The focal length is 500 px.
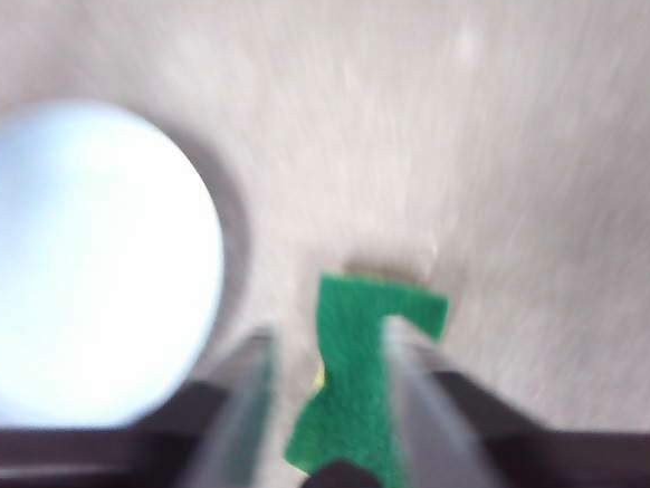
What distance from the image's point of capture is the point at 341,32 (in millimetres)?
337

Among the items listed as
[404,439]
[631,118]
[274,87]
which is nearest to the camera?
[404,439]

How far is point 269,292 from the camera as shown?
302mm

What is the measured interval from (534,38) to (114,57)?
11.20 inches

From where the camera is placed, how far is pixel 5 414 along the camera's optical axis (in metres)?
0.298

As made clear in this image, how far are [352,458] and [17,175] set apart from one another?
27.6cm

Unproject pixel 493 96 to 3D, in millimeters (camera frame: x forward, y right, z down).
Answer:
(309, 104, -91)

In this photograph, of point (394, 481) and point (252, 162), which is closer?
point (394, 481)

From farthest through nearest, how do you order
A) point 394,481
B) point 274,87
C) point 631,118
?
point 274,87 → point 631,118 → point 394,481

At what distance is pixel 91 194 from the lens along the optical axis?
1.072 ft

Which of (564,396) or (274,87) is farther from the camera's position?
(274,87)

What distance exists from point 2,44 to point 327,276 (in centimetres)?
31.6

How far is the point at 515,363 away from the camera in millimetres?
271

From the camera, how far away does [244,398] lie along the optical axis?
0.096 m

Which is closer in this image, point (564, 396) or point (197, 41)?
point (564, 396)

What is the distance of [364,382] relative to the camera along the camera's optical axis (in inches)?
9.69

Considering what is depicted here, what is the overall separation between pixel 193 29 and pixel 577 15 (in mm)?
255

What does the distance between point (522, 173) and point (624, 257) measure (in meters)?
0.071

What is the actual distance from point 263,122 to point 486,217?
0.154m

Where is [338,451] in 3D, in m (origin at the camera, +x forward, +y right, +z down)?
(0.237, 0.007, 0.097)

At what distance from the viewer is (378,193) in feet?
1.004

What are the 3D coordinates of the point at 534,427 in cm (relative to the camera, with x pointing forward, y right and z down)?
(8.0, 3.3, 2.9)

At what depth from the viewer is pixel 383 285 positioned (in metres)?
0.253
